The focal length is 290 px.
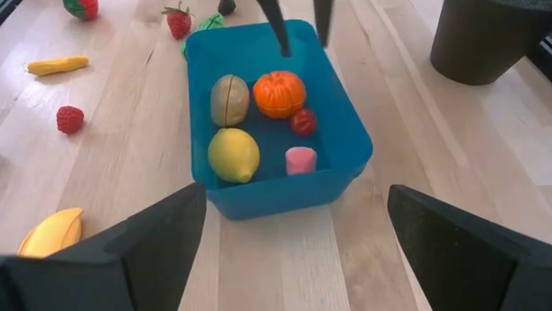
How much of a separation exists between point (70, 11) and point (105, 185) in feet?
1.005

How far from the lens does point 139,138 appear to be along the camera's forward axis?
298 millimetres

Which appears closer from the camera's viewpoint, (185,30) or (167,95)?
(167,95)

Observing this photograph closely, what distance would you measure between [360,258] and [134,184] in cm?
20.5

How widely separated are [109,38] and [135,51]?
0.057 metres

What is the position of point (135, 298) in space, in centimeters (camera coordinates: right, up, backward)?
(-2.9, -3.0, -6.1)

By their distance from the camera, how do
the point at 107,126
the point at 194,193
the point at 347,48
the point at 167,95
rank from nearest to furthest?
the point at 194,193 < the point at 107,126 < the point at 167,95 < the point at 347,48

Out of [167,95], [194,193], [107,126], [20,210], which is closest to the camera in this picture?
[194,193]

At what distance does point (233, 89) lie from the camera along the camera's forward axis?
10.99 inches

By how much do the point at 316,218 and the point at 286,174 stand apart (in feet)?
0.159

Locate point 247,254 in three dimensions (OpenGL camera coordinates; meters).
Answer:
(-0.023, -0.078, -0.231)

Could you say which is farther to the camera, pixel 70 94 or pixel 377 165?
pixel 70 94

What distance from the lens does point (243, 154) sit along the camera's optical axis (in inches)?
9.36

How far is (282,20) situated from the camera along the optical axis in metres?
0.203

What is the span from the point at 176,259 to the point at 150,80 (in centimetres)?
32.0

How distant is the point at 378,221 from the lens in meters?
0.249

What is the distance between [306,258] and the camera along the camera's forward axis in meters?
0.230

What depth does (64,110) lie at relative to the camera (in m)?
0.291

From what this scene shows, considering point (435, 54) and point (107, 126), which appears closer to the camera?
point (107, 126)

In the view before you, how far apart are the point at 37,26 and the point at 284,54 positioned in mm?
422

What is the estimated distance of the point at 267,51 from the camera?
32.1 centimetres

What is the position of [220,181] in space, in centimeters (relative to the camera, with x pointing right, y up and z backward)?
(-4.9, -2.3, -26.0)

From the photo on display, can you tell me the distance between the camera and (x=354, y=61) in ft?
1.229
